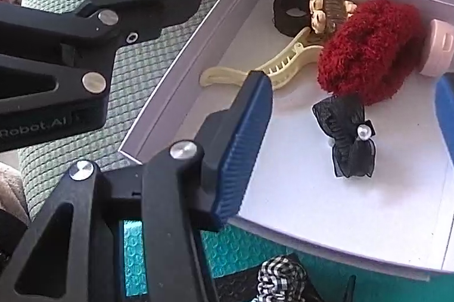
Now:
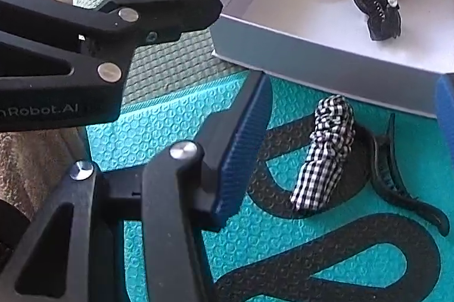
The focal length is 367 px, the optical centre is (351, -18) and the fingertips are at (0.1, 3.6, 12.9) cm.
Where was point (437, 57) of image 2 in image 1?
[421, 196]
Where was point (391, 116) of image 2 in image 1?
[351, 279]
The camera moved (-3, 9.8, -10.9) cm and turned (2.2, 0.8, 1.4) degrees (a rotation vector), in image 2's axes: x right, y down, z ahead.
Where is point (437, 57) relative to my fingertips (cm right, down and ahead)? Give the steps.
In image 1: (421, 196)
Lens distortion: too large to triangulate
Depth by eye ≈ 34.7 cm
Right of the camera ≈ 8.4 cm
Down from the camera ≈ 7.4 cm
Offset = (right, down, depth) - fingertips = (8.4, 7.4, 34.7) - (0.1, 3.6, 12.9) = (8.3, 3.8, 21.8) cm
Would closing now pinch that exact spot? no
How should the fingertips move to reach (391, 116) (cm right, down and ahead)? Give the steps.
In image 1: (351, 279)
Lens distortion: too large to triangulate
Depth by eye ≈ 28.5 cm
Right of the camera ≈ 3.3 cm
Down from the camera ≈ 11.0 cm
Offset = (right, down, depth) - fingertips = (3.3, 11.0, 28.5) - (0.1, 3.6, 12.9) = (3.2, 7.4, 15.6) cm
Would closing now pinch that exact spot? no
